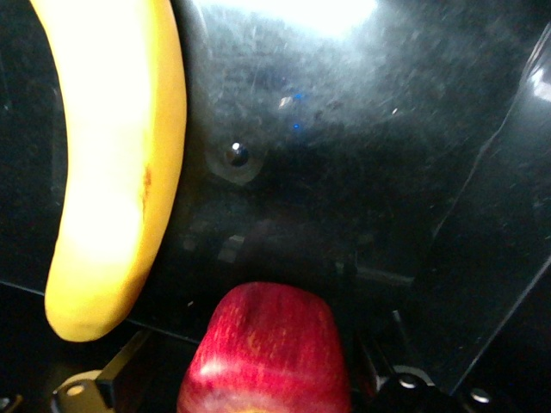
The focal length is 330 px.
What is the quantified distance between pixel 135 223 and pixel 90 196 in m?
0.018

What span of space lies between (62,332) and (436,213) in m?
0.173

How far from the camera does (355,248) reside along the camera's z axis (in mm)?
153

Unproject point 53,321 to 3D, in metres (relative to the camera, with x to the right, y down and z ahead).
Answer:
(-0.099, 0.049, 0.146)

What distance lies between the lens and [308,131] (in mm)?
135

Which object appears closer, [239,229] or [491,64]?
[491,64]

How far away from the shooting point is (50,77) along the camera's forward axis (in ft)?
0.448

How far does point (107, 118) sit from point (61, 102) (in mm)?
52

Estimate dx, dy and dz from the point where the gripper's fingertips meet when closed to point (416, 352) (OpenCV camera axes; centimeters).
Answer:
(8.1, 1.1, 0.6)

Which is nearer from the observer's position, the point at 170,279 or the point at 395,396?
the point at 395,396

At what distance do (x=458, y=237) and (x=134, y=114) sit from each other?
13.8 centimetres

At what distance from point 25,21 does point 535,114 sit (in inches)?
7.85

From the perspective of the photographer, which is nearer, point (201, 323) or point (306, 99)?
point (306, 99)

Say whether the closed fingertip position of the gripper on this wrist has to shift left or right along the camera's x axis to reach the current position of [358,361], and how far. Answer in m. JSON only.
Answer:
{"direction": "right", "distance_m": 0.044}

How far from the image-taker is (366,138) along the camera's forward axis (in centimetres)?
13.5

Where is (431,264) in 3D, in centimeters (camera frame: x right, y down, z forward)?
(7.0, 2.5, 15.2)

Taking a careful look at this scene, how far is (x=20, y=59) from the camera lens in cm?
13.5

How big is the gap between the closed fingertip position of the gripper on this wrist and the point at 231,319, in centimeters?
4.2

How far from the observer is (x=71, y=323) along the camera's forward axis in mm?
143

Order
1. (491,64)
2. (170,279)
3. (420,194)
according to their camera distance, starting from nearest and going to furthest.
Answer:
1. (491,64)
2. (420,194)
3. (170,279)

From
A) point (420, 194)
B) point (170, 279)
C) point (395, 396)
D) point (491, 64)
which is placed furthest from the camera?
point (170, 279)

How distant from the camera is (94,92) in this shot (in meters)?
0.105

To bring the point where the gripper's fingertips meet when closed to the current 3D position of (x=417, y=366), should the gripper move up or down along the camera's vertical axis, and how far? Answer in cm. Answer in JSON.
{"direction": "down", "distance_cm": 1.9}

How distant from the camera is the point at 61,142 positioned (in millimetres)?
147

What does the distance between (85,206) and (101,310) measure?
4.8 centimetres

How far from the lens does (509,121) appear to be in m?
0.127

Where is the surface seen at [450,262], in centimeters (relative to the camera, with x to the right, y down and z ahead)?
(7.8, 2.4, 15.1)
